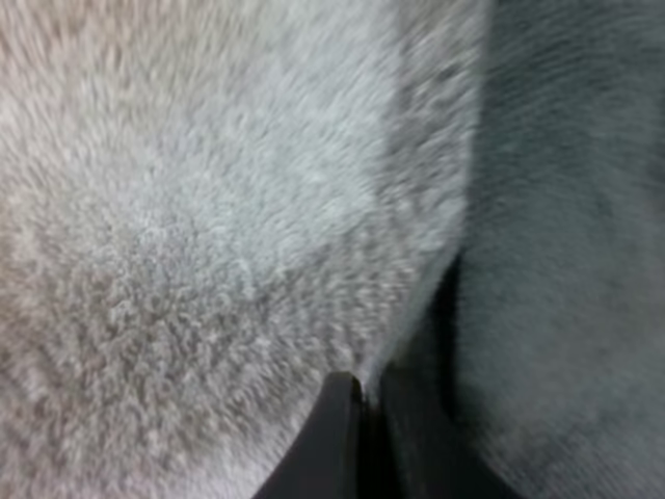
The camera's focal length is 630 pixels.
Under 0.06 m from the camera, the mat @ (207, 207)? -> Nope.
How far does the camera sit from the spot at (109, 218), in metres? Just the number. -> 0.134
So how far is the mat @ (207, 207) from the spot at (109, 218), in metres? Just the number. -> 0.020
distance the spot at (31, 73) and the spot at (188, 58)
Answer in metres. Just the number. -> 0.030
